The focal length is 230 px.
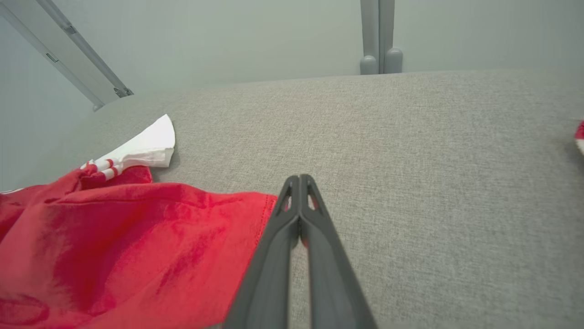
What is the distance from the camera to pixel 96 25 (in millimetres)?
695

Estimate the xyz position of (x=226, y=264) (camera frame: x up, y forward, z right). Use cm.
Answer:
(-6.3, 13.9, -4.1)

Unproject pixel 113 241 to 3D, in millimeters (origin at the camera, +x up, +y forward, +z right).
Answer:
(-56, 157, -127)

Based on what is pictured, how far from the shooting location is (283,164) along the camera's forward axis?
0.665 ft

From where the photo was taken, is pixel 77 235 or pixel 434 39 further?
pixel 434 39

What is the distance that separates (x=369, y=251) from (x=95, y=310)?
18.5 centimetres

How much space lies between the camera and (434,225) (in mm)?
137

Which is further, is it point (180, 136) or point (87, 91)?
point (87, 91)

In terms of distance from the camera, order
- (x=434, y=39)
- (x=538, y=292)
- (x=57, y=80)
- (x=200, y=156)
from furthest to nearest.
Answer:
(x=57, y=80) → (x=434, y=39) → (x=200, y=156) → (x=538, y=292)

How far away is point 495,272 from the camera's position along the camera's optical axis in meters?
0.115

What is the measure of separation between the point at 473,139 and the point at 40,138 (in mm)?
1092

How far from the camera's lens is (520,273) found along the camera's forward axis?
111 mm

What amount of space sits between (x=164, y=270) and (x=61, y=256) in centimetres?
6.9

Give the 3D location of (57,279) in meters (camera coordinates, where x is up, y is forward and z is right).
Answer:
(-0.076, 0.138, -0.154)

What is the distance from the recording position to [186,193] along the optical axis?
0.177m

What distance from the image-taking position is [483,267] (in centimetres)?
11.8

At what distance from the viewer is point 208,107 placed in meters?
0.321

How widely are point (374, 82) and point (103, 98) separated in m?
1.043

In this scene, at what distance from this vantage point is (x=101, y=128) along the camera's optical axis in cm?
38.3

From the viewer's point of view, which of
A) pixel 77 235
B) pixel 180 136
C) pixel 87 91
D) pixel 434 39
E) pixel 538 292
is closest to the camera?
pixel 538 292

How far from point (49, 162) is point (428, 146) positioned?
0.561 meters

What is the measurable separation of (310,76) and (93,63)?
2.745 feet

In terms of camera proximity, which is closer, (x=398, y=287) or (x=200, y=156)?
(x=398, y=287)
